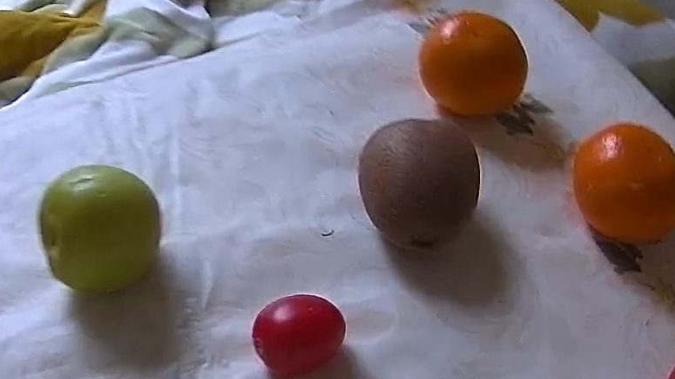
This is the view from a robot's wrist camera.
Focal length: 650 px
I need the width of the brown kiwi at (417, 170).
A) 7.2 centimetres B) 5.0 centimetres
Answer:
B)
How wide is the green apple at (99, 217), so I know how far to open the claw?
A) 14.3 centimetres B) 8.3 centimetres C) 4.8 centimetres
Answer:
C)
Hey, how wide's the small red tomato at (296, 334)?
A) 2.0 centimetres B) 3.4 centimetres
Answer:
B)
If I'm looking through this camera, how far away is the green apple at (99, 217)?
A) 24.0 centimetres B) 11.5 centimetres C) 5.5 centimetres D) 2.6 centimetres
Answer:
A)
